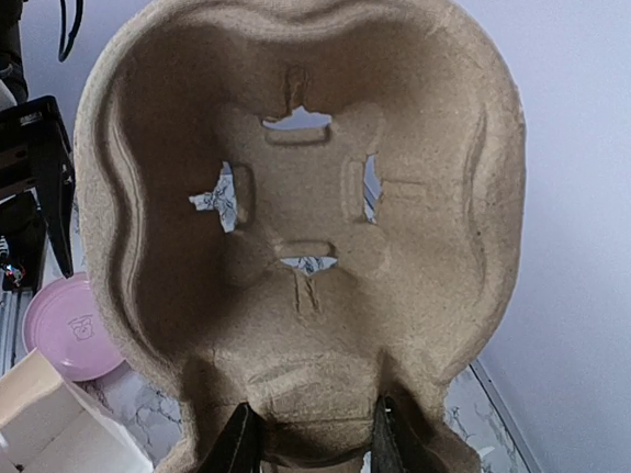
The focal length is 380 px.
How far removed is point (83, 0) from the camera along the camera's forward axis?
0.516m

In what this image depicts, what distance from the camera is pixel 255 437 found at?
0.084 meters

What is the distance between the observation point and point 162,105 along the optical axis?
0.084m

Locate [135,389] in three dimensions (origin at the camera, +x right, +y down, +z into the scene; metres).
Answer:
(-0.254, 0.218, 0.467)

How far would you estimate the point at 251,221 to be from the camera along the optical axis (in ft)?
0.370

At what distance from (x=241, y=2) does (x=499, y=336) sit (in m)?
0.674

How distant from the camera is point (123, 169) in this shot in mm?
75

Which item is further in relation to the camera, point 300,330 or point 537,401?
point 537,401

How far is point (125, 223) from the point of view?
0.077 m

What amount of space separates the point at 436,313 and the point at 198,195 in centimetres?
7.2

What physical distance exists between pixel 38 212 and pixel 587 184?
920 mm

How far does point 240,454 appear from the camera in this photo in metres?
0.070

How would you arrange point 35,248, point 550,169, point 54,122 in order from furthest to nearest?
point 35,248
point 550,169
point 54,122

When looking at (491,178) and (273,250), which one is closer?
(491,178)

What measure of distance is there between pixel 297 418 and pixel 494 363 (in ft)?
2.135

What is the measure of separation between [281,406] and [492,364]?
2.165 feet

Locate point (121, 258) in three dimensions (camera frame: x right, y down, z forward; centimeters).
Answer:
(-4.4, 0.5, 7.7)

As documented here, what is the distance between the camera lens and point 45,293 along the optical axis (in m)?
0.505

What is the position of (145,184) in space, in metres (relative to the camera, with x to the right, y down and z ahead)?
(-0.039, -0.012, 0.079)

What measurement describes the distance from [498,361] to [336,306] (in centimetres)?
63.3

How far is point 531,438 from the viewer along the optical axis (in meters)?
0.524

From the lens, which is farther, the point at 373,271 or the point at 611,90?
the point at 611,90

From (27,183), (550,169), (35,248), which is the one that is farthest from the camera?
(35,248)
